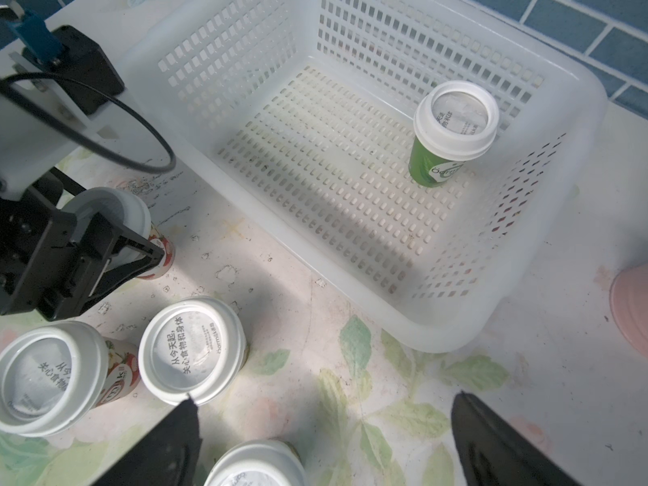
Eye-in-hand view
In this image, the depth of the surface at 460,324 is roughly 6.6 in.
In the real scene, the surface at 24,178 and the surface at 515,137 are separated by 15.1 in, point to point.
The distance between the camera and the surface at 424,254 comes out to 11.4 in.
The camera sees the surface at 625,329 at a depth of 10.3 in.
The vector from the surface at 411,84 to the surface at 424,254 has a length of 7.2 in.
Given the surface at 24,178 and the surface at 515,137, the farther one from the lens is the surface at 515,137.
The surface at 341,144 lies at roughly 13.2 in from the camera.
